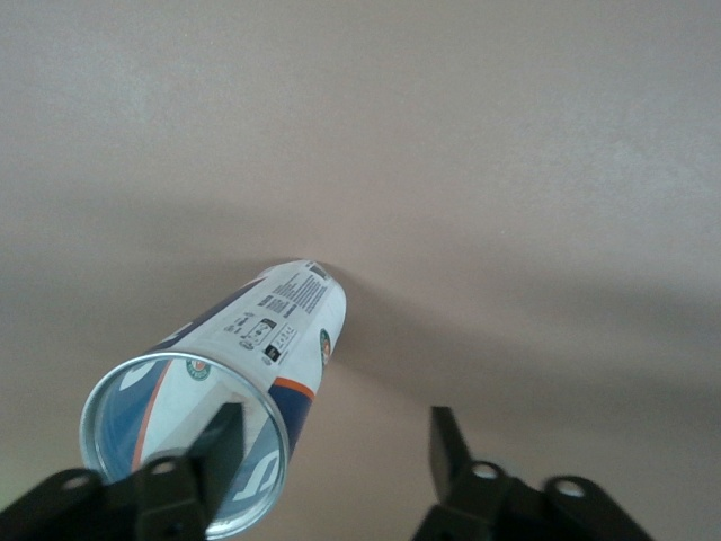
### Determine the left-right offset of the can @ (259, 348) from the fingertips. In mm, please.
Left 31 mm

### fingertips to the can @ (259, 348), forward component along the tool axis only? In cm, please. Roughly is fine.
~1 cm

